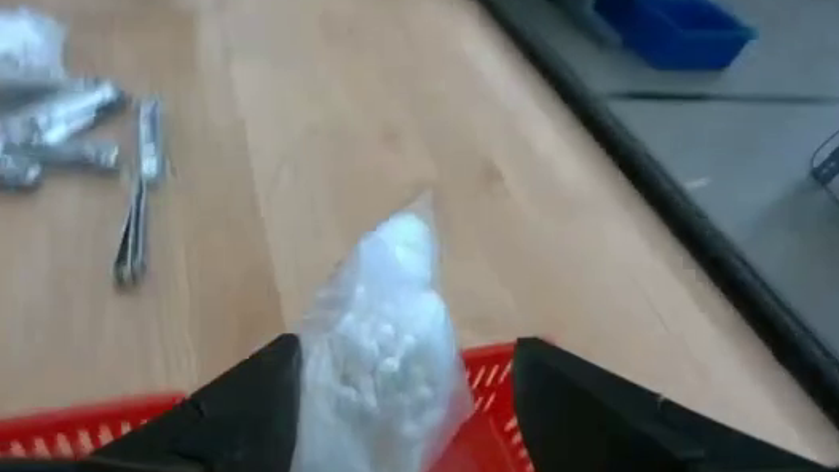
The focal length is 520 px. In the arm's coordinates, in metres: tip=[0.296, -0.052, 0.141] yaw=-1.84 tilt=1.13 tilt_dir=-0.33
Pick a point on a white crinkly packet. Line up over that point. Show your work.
White crinkly packet: at (375, 375)
Spot straight below the gripper: (386, 398)
Offset right in the picture ≈ -0.002 m
Offset up in the picture ≈ 0.005 m
Picture right, in the arm's axes = (cos(yaw), sin(yaw)) = (cos(-1.84), sin(-1.84)) = (-0.266, -0.964)
Picture up, in the arm's axes = (-sin(yaw), cos(yaw)) = (0.964, -0.266)
Move = offset right × picture right + offset up × picture up = -0.002 × (-0.266, -0.964) + 0.005 × (0.964, -0.266) = (0.005, 0.001) m
Target = tip + move = (0.296, -0.052) + (0.005, 0.001) = (0.301, -0.051) m
Distance to move = √(0.005² + 0.001²) = 0.005 m
Lined up to begin with (within 0.02 m)? 0.005 < 0.02, so yes
